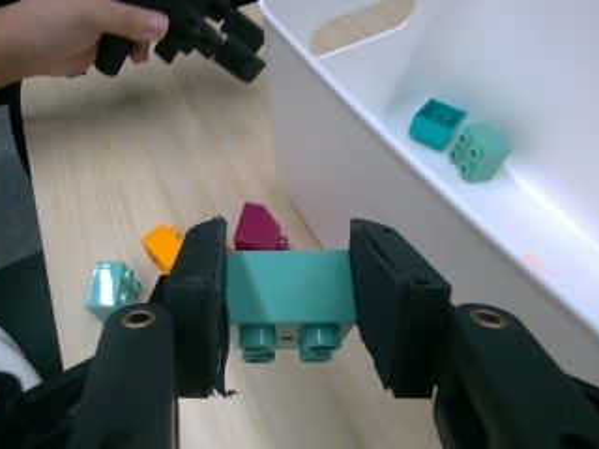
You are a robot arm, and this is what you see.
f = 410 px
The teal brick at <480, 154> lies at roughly 11.6 inches from the camera.
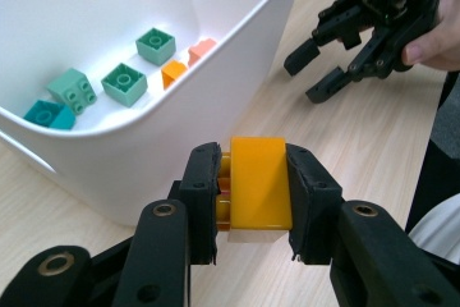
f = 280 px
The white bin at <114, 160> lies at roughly 4.8 inches from the camera.
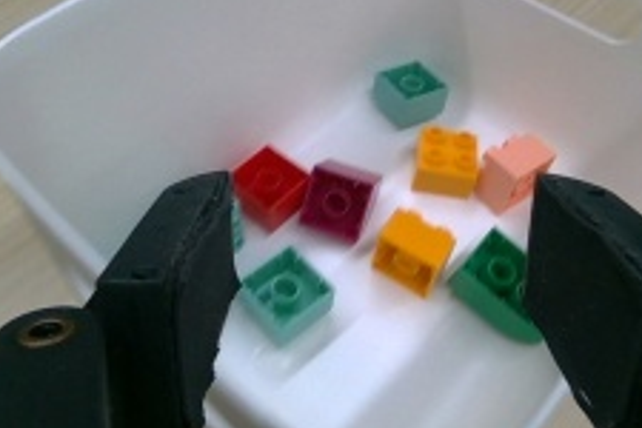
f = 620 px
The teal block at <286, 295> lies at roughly 11.1 inches from the camera.
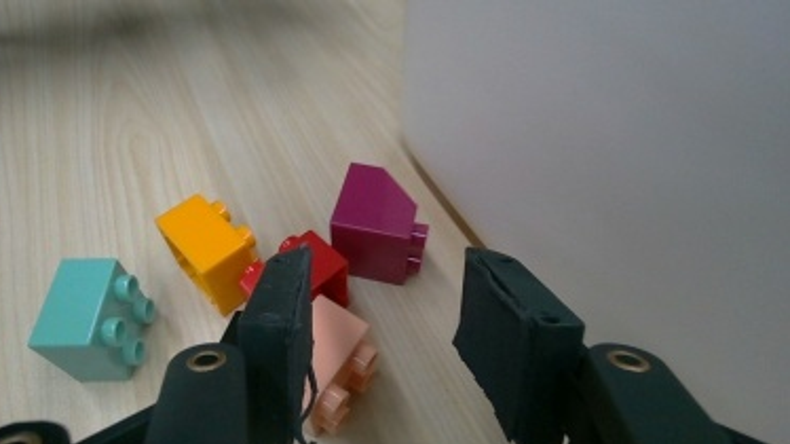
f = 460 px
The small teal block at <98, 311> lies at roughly 5.6 inches from the camera.
